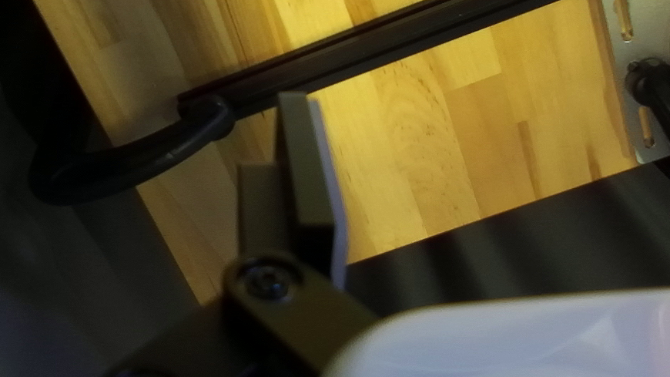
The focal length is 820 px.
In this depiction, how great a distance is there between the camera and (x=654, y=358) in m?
0.08

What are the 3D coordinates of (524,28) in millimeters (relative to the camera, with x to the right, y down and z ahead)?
(103, -89, 471)

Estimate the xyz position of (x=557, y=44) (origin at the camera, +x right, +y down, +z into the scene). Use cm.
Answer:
(12.2, -8.1, 48.0)

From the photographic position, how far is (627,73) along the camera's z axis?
495mm

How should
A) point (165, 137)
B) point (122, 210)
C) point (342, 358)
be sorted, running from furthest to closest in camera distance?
point (122, 210) > point (165, 137) > point (342, 358)

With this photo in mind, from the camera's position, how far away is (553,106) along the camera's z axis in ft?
1.64

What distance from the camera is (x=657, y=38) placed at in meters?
0.49

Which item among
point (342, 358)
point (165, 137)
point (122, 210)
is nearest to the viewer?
point (342, 358)

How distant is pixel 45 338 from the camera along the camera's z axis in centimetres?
47.1

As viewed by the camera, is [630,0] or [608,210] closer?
[630,0]

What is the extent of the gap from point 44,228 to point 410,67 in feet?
0.80

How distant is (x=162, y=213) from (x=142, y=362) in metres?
0.41

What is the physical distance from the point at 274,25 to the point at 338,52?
0.124 feet

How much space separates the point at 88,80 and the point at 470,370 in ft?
1.33

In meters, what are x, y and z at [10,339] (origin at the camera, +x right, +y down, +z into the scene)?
(-0.180, 0.084, 0.443)

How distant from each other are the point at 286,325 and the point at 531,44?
408 mm

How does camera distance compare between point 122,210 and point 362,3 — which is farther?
point 122,210

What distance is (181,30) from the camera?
1.437 feet

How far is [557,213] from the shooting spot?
1.781 ft

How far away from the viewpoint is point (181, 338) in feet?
0.34

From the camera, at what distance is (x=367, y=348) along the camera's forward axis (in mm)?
80

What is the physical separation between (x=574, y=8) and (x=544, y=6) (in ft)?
0.07

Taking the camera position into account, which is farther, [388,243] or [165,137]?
[388,243]
